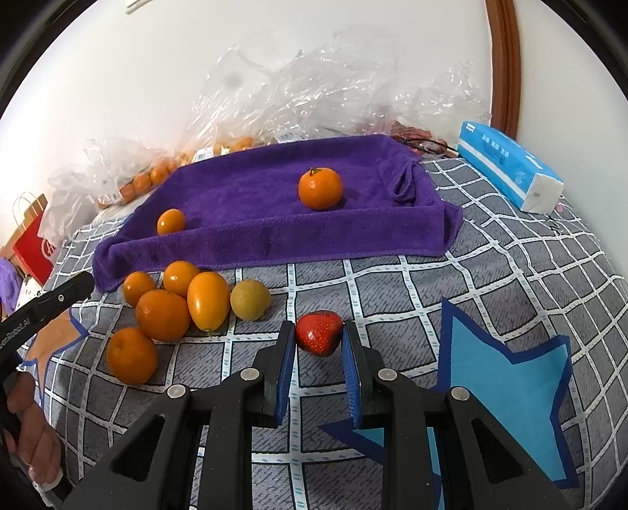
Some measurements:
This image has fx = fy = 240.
A string stretched from the surface at 358,414 to the purple towel at 267,204 would measure 0.229 meters.
The camera sees the strawberry at 318,332 at a depth of 0.105 meters.
The offset in depth of the surface at 354,116 relative to the surface at 467,349 is 0.192 meters.
Along the camera's viewing axis, the surface at 259,112 is 0.352 meters out.
Comparing the surface at 370,385 with the purple towel at 267,204, the nearer to the camera is the surface at 370,385.
Looking through the camera, the surface at 497,283 is about 0.139 meters away.
For the surface at 358,414 versus the surface at 298,405, the deeper object is the surface at 298,405.
